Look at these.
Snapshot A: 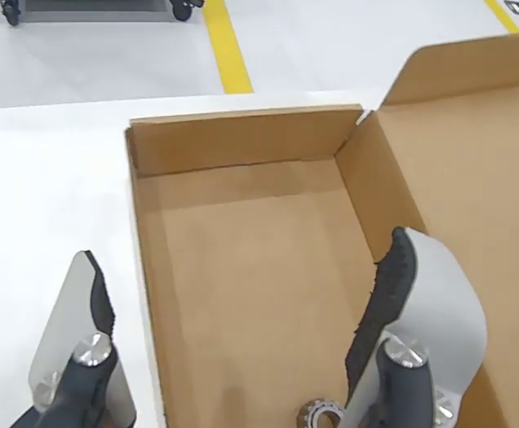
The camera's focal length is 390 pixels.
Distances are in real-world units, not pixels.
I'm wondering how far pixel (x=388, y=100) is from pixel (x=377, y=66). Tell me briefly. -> approx 53.4 inches
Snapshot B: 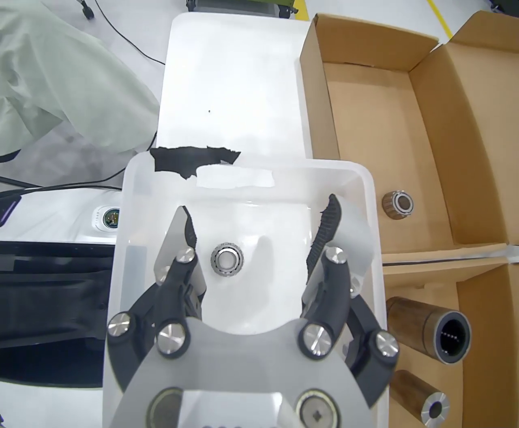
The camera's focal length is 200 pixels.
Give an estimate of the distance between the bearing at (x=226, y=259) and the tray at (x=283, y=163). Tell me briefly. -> Straight line: 4.9 inches.
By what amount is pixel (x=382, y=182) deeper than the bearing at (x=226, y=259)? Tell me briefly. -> Approximately 1.9 inches.
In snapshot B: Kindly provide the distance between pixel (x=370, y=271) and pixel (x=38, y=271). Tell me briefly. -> It comes to 26.5 inches.
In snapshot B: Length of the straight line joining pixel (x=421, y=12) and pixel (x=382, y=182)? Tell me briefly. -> My estimate is 96.4 inches.
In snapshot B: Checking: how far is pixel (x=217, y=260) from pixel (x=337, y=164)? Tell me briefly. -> approx 6.1 inches
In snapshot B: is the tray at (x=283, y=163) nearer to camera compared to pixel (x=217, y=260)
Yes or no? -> yes
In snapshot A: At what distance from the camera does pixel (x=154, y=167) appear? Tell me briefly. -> About 14.0 inches.
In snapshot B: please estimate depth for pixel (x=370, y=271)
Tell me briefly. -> Depth: 5.8 inches.
